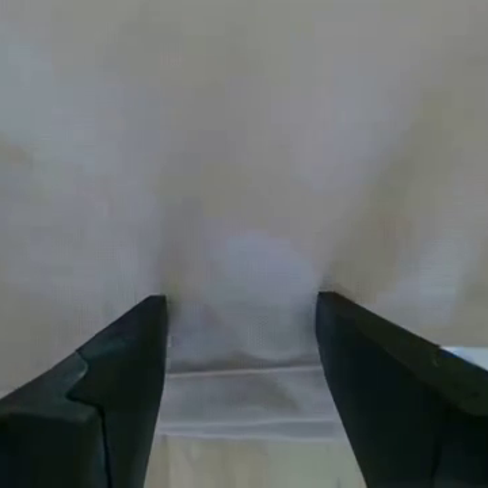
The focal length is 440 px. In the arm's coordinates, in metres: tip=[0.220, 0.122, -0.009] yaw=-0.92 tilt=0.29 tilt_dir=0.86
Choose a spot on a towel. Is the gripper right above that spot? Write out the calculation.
Towel: at (231, 161)
Going straight down, the gripper lands at: (243, 316)
Offset right in the image ≈ -0.003 m
Offset up in the image ≈ 0.039 m
Image right, in the arm's axes = (cos(yaw), sin(yaw)) = (cos(-0.92), sin(-0.92)) = (0.606, -0.796)
Image up, in the arm's axes = (-sin(yaw), cos(yaw)) = (0.796, 0.606)
Move = offset right · image right + offset up · image up = -0.003 · (0.606, -0.796) + 0.039 · (0.796, 0.606) = (0.029, 0.026) m
Goal = tip + move = (0.220, 0.122) + (0.029, 0.026) = (0.249, 0.148) m
Distance to move = √(0.029² + 0.026²) = 0.039 m
Lined up (within 0.02 m)? 0.039 ≥ 0.02, so no
